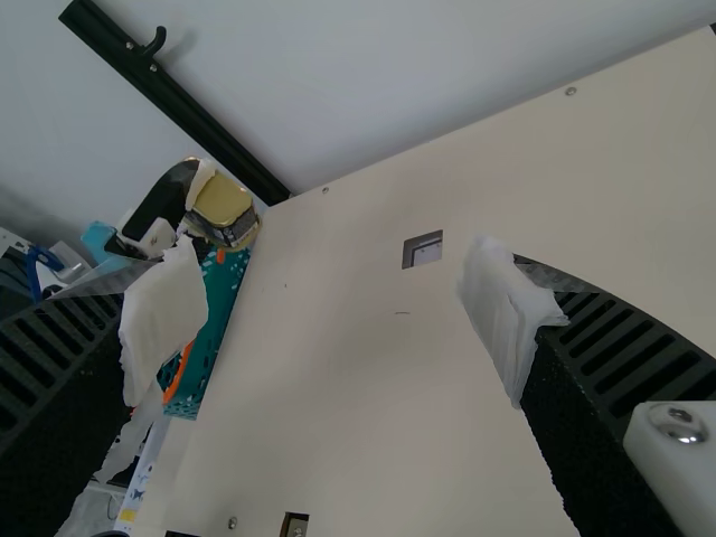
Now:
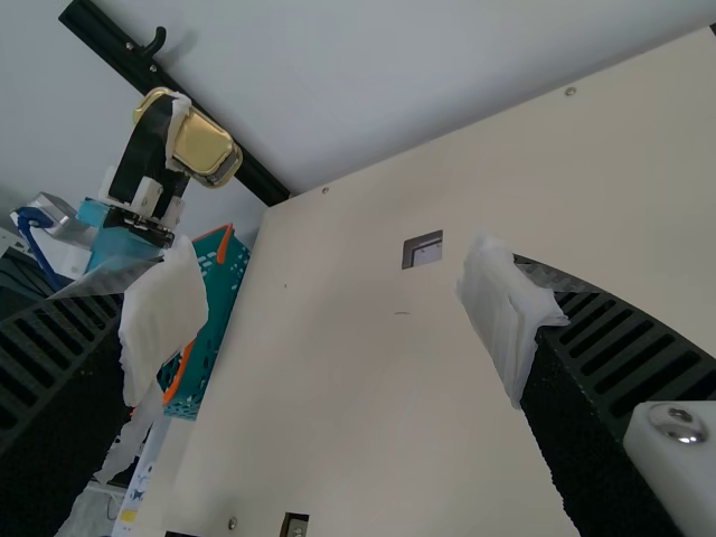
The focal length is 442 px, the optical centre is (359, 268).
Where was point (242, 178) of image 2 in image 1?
[242, 178]
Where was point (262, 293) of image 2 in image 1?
[262, 293]
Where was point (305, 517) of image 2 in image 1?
[305, 517]
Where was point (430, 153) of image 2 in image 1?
[430, 153]
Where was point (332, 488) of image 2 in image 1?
[332, 488]
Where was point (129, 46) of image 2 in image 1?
[129, 46]
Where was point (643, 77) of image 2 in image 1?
[644, 77]
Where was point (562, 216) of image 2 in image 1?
[562, 216]
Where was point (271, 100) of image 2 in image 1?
[271, 99]
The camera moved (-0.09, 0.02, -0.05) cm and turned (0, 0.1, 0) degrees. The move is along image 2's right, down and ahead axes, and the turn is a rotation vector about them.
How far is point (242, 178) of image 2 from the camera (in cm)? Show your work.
In image 1: (242, 178)
Lens distortion: small
With the camera's turn undone = (242, 178) rotated by (0, -0.1, 0) degrees = (241, 178)
Shift in x = 241 - 242 = -1 px, too small to triangulate
Estimated depth: about 87.1 cm
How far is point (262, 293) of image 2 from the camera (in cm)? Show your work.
In image 1: (262, 293)
Lens distortion: small
With the camera's turn undone = (262, 293) rotated by (0, -0.1, 0) degrees = (261, 293)
Shift in x = 261 - 262 = -1 px, too small to triangulate
Estimated depth: about 77.8 cm
